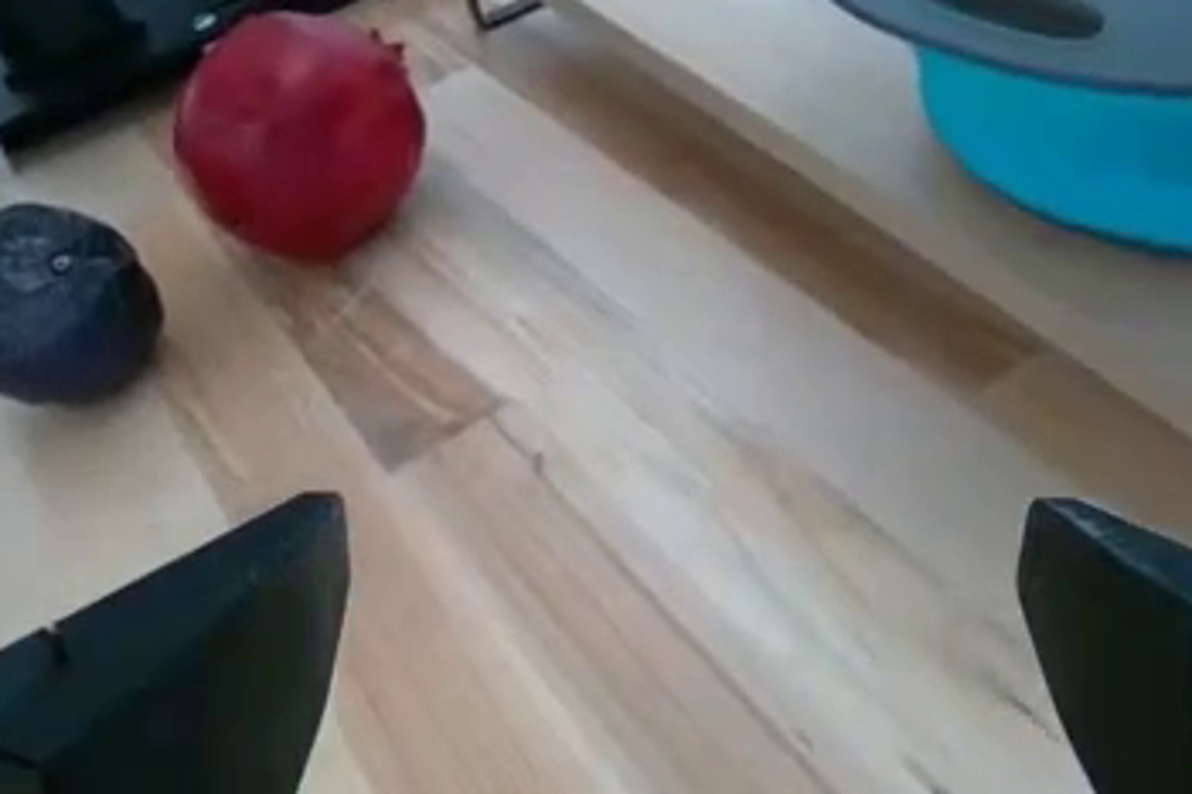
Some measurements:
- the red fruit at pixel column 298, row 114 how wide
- About 7.4 cm.
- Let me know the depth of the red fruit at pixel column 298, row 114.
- About 34.5 cm.
